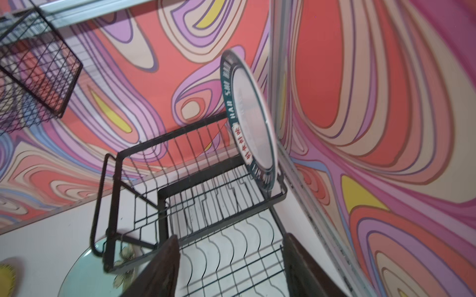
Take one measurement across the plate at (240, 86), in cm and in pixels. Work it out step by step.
Actual size: about 18.2 cm
Edges: (226, 50), (272, 187)
Size in pixels = sqrt((272 - 226)^2 + (187 - 50)^2) = 145 px
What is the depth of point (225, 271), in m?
0.39
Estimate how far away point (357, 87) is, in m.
0.26
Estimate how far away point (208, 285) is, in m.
0.38
